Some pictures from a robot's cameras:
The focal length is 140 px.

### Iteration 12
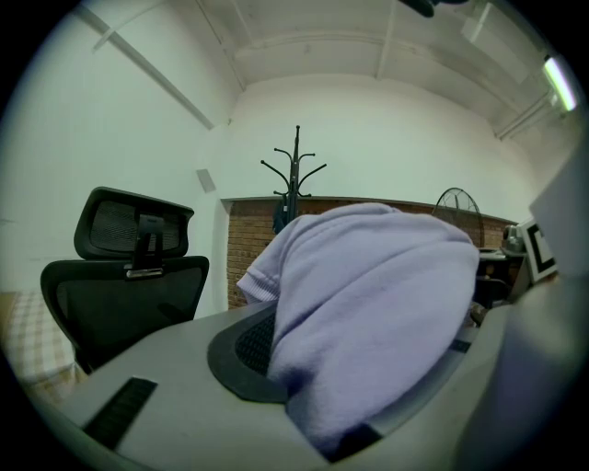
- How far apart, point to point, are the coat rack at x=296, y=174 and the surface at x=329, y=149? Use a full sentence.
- The direct distance between the coat rack at x=296, y=174 and the surface at x=329, y=149 works out to 50.1 centimetres.
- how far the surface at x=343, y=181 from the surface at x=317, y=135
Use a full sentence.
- Taking depth into account, the surface at x=343, y=181 and the surface at x=317, y=135 are 48.6 centimetres apart.
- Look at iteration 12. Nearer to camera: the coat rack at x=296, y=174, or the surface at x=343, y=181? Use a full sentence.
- Of the coat rack at x=296, y=174 and the surface at x=343, y=181, the one in front from the camera's view is the coat rack at x=296, y=174.
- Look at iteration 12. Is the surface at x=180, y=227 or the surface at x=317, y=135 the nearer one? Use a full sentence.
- Of the surface at x=180, y=227 and the surface at x=317, y=135, nearest the camera position is the surface at x=180, y=227.

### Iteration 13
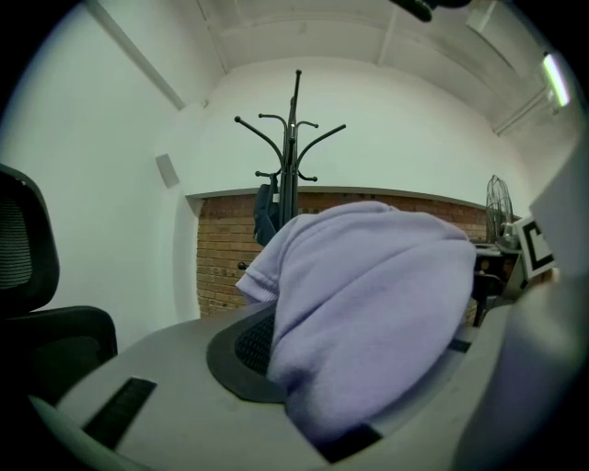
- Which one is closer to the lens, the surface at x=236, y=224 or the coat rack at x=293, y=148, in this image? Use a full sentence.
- Depth-wise, of the surface at x=236, y=224 and the coat rack at x=293, y=148, the nearer is the coat rack at x=293, y=148.
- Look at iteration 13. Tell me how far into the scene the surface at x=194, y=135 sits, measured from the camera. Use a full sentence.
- The z-distance from the camera to the surface at x=194, y=135 is 78.2 centimetres.
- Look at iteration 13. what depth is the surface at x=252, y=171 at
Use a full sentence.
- The surface at x=252, y=171 lies at roughly 72.9 centimetres from the camera.

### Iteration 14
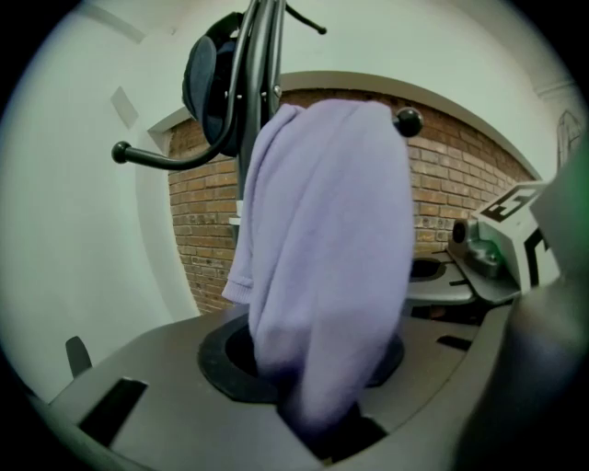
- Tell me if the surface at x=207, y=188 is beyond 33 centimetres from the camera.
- yes
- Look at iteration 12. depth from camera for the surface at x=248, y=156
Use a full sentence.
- The distance from the camera to the surface at x=248, y=156 is 113.0 centimetres.
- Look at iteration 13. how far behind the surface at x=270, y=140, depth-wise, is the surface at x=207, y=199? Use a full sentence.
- The surface at x=207, y=199 is farther from the camera than the surface at x=270, y=140 by 51.3 centimetres.
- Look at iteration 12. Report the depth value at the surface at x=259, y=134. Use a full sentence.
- The distance between the lens and the surface at x=259, y=134 is 112.8 centimetres.
